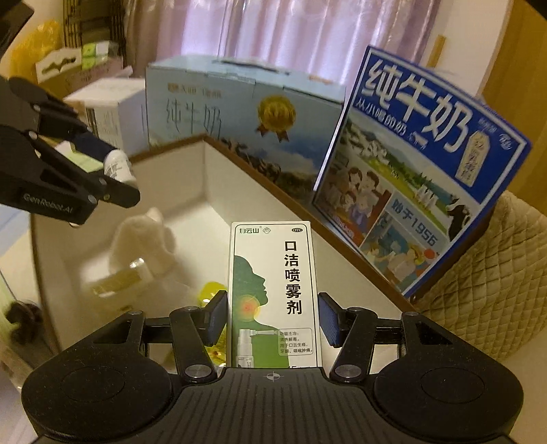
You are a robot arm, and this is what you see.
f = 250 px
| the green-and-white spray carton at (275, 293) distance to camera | 14cm |
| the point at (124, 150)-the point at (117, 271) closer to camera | The point at (117, 271) |
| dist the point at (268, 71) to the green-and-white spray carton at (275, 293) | 29cm |
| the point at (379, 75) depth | 24cm |
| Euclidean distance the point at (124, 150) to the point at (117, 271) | 26cm |
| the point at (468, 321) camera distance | 40cm |
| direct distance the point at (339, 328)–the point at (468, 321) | 51cm |
